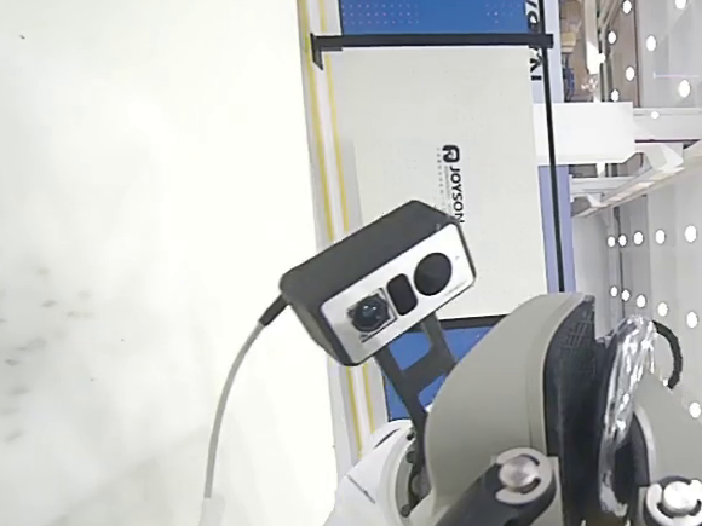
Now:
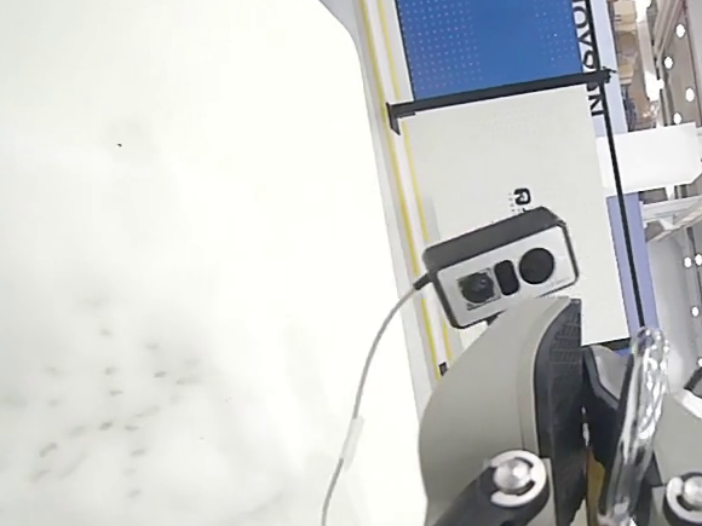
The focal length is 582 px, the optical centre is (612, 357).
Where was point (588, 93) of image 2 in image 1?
[529, 56]
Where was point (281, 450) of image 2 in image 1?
[179, 399]
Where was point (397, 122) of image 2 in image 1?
[321, 56]
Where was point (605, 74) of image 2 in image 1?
[548, 39]
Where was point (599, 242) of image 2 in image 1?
[526, 211]
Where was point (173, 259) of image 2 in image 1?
[71, 175]
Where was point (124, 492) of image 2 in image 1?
out of view
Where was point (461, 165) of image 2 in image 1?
[387, 111]
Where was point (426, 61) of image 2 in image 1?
out of view
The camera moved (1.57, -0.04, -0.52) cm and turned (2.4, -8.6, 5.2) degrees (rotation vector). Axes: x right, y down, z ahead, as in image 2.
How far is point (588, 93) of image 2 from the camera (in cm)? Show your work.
In image 1: (529, 56)
Lens distortion: small
With the camera's turn undone = (529, 56) rotated by (-2.4, 8.6, -5.2) degrees = (593, 94)
Disparity in x = 593 - 588 = 5 px, too small to triangulate
Depth by eye ≈ 301.1 cm
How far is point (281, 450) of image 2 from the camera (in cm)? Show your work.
In image 1: (179, 399)
Lens distortion: too large to triangulate
Depth by eye ≈ 38.4 cm
